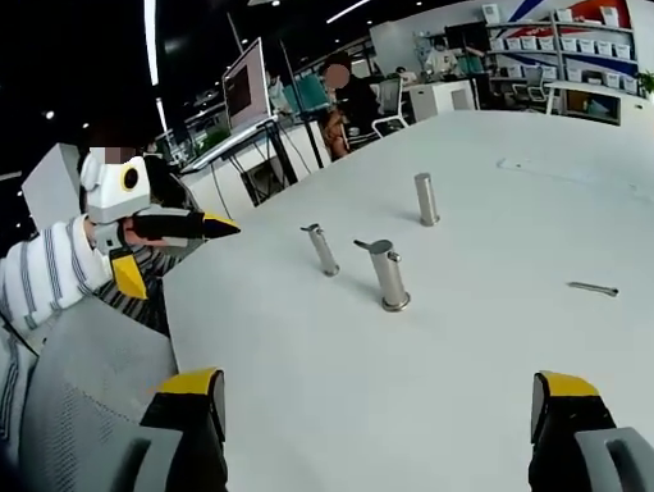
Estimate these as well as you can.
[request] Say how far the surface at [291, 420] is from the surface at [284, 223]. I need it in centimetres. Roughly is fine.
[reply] 36
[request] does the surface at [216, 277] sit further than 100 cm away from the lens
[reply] no
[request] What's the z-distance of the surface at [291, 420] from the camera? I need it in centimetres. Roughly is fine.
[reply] 18
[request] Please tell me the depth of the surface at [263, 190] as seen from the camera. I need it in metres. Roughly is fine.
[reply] 2.67
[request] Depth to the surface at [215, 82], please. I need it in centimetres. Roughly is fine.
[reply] 417
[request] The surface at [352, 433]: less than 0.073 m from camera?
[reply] no
